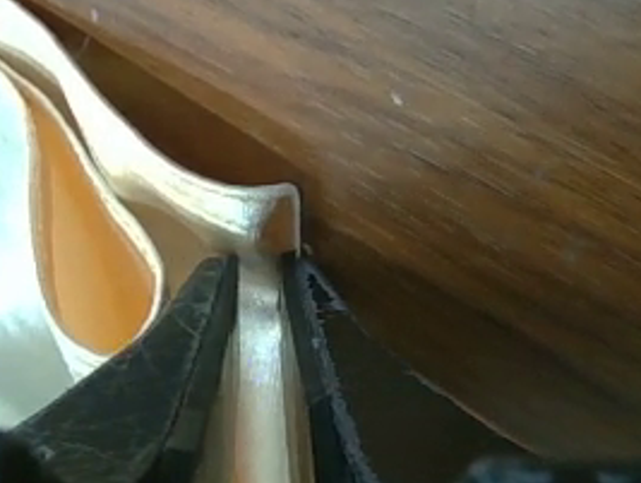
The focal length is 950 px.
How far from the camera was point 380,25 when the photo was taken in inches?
4.40

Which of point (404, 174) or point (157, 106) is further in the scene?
point (157, 106)

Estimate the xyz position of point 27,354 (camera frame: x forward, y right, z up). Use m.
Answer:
(0.264, -0.082, -0.031)

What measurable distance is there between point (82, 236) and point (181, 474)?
0.371 ft

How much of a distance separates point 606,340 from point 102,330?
102 millimetres

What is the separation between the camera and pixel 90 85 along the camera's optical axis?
0.518ft

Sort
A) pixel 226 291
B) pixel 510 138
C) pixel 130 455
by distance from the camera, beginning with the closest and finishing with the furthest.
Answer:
pixel 130 455 → pixel 510 138 → pixel 226 291

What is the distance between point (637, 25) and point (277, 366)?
0.301 feet

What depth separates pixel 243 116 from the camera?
140mm

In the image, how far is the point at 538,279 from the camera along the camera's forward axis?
0.386ft

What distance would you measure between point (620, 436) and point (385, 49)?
57 millimetres

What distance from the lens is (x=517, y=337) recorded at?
126mm

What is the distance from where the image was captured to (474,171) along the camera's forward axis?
115mm

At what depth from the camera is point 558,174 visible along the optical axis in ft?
0.349

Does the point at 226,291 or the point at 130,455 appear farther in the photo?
the point at 226,291

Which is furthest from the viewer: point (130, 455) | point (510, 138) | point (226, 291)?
point (226, 291)

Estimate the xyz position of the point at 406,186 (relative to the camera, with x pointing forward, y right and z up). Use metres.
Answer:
(0.124, 0.011, 0.007)

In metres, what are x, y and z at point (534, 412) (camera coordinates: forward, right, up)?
(0.132, 0.029, -0.023)

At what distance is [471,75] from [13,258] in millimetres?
159

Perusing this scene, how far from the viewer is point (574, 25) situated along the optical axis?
0.309 ft

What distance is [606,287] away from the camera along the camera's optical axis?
11.1cm
